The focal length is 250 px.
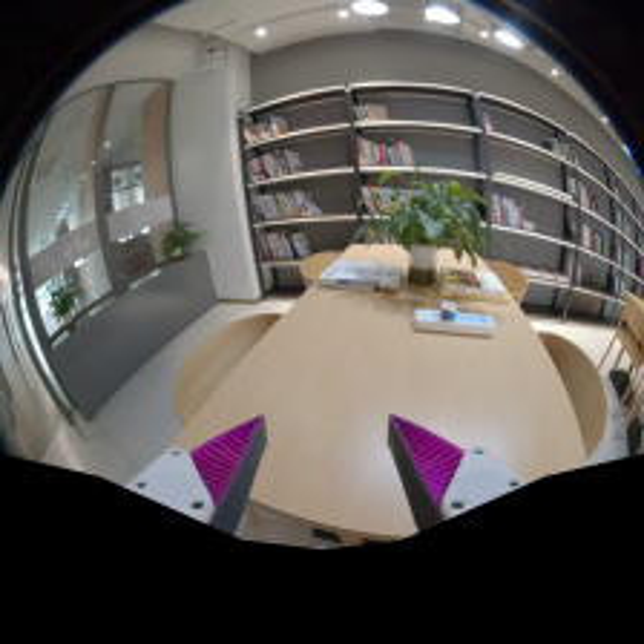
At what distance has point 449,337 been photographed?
1.643 feet

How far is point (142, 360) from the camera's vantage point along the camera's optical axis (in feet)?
5.887

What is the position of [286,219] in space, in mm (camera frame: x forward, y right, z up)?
(2163, -335, 928)

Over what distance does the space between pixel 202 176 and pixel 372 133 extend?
5.667ft

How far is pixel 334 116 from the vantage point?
1.713 metres

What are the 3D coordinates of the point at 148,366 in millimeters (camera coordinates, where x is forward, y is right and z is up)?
(1776, -1521, -395)

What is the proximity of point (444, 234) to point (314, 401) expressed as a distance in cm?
57.2

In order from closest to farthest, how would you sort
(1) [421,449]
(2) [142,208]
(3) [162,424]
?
(1) [421,449] → (3) [162,424] → (2) [142,208]

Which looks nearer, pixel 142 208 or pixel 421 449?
pixel 421 449

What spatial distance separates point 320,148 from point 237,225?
1102mm

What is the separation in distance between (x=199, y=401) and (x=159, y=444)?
40.16 inches

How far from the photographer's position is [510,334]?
47.2 cm

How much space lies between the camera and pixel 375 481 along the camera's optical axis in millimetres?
262

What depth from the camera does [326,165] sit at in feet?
6.611

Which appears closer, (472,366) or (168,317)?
(472,366)

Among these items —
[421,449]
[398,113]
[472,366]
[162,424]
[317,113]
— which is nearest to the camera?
[421,449]

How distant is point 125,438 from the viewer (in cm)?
108.0

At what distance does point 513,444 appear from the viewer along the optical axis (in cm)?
25.1

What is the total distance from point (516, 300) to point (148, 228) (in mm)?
3091

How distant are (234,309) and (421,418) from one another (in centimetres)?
251.0

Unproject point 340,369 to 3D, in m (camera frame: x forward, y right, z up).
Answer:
(0.458, 0.033, -0.089)

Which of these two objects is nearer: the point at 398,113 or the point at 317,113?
the point at 398,113

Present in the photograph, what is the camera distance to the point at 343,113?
5.496 feet
